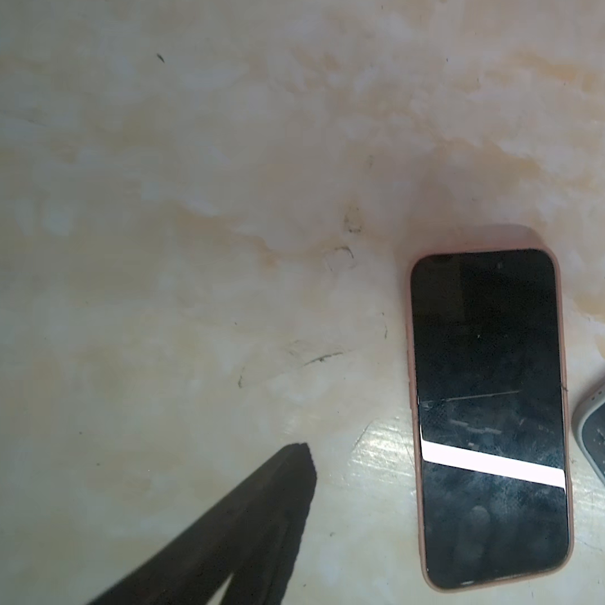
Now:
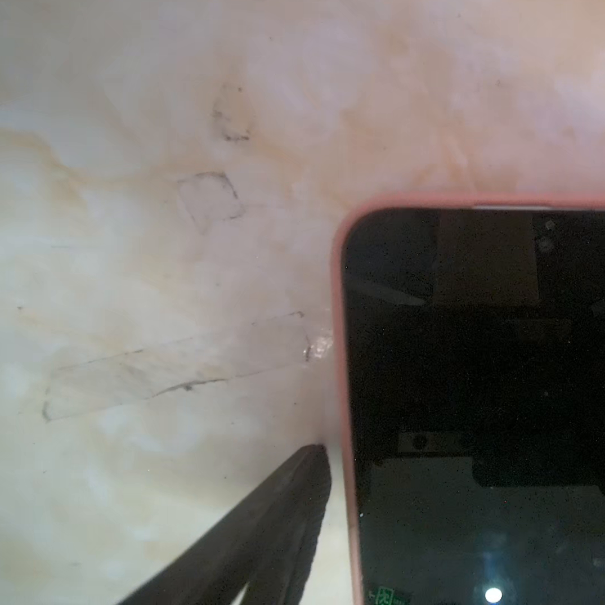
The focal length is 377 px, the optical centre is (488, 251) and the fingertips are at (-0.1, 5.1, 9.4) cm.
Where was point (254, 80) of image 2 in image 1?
[364, 204]
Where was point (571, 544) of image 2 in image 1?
[527, 419]
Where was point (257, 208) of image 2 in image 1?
[363, 262]
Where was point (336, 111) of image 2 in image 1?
[400, 216]
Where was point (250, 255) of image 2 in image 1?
[358, 285]
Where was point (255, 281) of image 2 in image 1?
[359, 298]
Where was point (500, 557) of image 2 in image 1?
[490, 429]
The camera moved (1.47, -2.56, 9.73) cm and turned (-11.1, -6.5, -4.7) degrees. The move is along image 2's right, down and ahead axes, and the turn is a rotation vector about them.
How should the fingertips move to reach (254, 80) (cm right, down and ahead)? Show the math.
In image 1: (364, 204)
Lens distortion: small
With the camera's turn undone = (364, 204) rotated by (11.1, 6.5, 4.7) degrees = (413, 121)
Disparity in x = 413 - 254 = 159 px
Pixels from centre = 413 - 488 = -75 px
Depth = (focal length * move right - pixels from centre * move ahead) / disparity = (377 * 1.47 - (-75) * 9.73) / 159 = (554.19 - (-729.75)) / 159 = 1283.94 / 159 = 8.1 cm
Right of the camera: about -5.0 cm
Down from the camera: about -3.4 cm
Offset = (right, down, depth) - fingertips = (-5.0, -3.4, 8.1) - (-0.1, 5.1, 9.4) = (-4.9, -8.5, -1.3) cm
Would closing now pinch that exact spot? no
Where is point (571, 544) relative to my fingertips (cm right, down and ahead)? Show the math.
In image 1: (527, 419)
Lens distortion: small
With the camera's turn undone = (527, 419) rotated by (11.1, 6.5, 4.7) degrees = (557, 344)
Disparity in y = 344 - 544 = -200 px
Pixels from centre = 344 - 251 = 93 px
Depth = (focal length * move down - pixels from centre * move ahead) / disparity = (377 * (-2.56) - 93 * 9.73) / (-200) = (-965.12 - 904.89) / (-200) = -1870.01 / (-200) = 9.4 cm
Right of the camera: about 2.1 cm
Down from the camera: about 6.8 cm
Offset = (right, down, depth) - fingertips = (2.1, 6.8, 9.4) - (-0.1, 5.1, 9.4) = (2.2, 1.7, 0.0) cm
Would closing now pinch that exact spot? maybe
